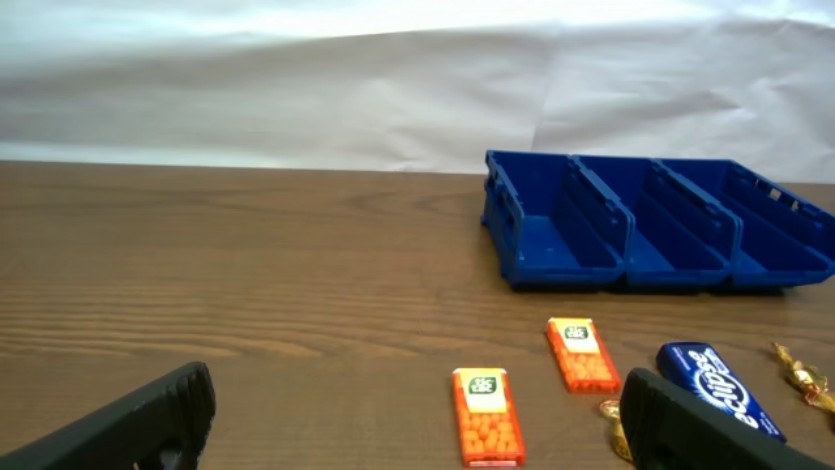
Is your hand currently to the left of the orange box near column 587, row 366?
yes
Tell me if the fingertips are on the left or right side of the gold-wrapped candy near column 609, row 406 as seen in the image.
left
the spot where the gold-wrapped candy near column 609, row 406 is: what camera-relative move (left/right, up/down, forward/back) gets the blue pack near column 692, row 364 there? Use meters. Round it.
left by 0.07 meters, down by 0.03 meters, back by 0.01 meters
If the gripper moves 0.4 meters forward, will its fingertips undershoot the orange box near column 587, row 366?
no
